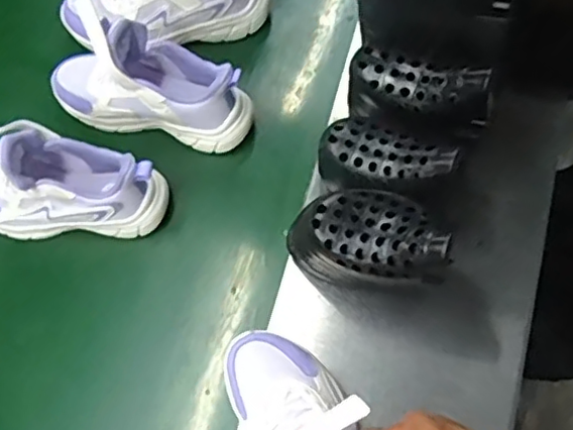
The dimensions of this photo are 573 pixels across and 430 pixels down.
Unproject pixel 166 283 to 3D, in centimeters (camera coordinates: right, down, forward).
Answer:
(-13.3, 7.6, 68.0)

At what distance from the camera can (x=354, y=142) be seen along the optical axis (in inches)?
22.70

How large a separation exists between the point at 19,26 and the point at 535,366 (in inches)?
33.77

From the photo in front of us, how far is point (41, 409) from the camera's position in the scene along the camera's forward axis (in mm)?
630

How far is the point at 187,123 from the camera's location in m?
0.67

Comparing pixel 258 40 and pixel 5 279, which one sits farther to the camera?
pixel 258 40

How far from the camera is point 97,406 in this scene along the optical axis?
24.89 inches

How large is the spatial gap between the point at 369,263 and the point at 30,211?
1.232ft

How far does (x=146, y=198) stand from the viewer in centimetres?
64.5

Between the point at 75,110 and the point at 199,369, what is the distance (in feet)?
1.09

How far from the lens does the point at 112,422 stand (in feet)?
2.05

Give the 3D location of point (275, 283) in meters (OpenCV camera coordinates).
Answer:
(-0.011, 0.068, 0.620)

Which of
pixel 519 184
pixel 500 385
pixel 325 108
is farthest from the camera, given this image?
pixel 325 108

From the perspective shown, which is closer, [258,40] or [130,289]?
[130,289]

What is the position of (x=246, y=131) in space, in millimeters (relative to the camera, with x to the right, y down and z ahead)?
(-45, -92, 697)

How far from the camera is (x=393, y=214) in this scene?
1.687 feet

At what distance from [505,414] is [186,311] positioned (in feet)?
1.09

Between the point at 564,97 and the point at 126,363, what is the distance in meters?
0.55

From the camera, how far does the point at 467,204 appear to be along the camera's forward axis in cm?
63.5

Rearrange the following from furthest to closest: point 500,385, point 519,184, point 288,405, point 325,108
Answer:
1. point 325,108
2. point 519,184
3. point 500,385
4. point 288,405

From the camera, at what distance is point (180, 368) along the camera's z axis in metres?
0.65

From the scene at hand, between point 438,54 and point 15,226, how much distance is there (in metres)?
0.48
